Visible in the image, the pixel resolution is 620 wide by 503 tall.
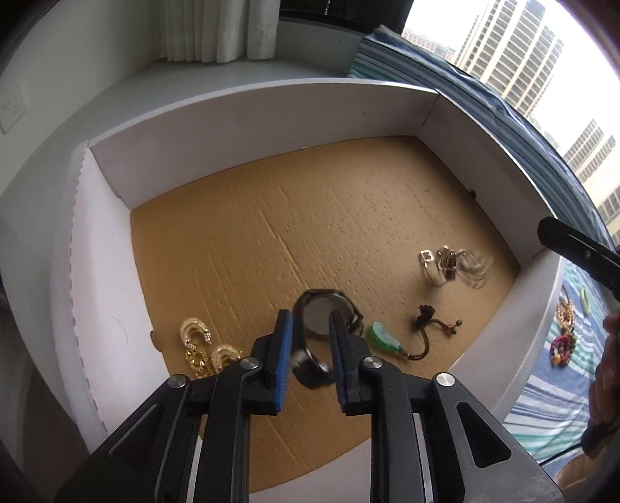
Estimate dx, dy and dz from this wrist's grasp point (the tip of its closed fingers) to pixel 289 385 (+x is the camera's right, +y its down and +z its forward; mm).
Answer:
(-13, 61, 28)

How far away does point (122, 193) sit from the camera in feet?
0.597

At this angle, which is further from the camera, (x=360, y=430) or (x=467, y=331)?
(x=467, y=331)

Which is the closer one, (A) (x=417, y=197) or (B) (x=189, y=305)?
(B) (x=189, y=305)

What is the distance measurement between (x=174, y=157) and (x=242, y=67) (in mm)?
422

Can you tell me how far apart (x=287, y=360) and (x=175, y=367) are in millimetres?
121

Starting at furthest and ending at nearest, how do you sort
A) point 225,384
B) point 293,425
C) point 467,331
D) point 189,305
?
point 467,331 → point 189,305 → point 293,425 → point 225,384

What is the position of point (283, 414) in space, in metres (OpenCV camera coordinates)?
(-0.018, 0.117, 0.148)

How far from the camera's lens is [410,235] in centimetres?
24.0

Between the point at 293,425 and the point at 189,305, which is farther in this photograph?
the point at 189,305

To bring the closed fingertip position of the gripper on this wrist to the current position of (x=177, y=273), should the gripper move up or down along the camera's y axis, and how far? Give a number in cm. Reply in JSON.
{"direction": "up", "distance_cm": 2.0}

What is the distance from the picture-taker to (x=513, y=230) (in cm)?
25.6

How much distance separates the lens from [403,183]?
0.279 m

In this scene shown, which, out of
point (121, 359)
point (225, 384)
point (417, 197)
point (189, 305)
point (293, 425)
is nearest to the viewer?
point (225, 384)

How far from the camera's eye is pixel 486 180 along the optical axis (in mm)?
272

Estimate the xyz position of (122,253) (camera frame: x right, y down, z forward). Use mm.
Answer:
(-158, -2, 159)

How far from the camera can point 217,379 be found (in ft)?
0.224

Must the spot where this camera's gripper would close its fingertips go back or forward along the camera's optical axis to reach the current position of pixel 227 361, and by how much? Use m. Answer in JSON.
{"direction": "forward", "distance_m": 0.025}

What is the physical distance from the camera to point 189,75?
0.385 meters

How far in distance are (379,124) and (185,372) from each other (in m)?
0.369

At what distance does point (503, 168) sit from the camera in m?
0.237

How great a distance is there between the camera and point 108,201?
15.6 centimetres

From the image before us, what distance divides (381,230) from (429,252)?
61 millimetres

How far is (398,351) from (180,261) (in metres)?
0.202

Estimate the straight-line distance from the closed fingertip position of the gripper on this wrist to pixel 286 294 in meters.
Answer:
0.062

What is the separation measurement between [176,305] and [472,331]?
284 millimetres

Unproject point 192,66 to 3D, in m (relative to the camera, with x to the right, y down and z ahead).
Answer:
(-0.298, -0.489, 0.415)
